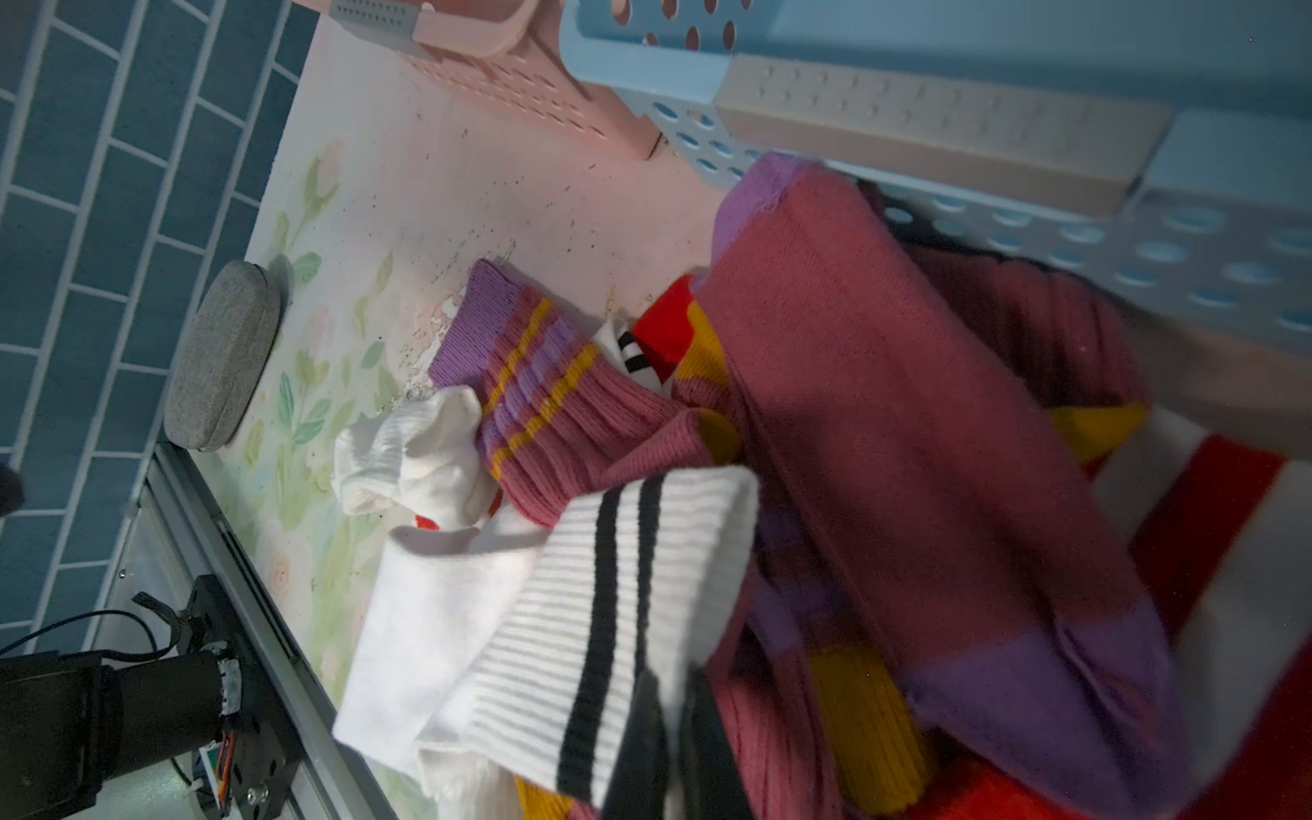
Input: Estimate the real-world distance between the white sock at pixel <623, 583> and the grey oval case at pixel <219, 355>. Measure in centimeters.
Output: 45.5
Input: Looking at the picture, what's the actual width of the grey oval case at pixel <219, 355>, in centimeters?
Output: 7.5
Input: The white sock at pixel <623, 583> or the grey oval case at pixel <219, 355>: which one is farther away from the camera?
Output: grey oval case
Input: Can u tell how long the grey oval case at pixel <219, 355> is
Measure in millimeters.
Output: 165
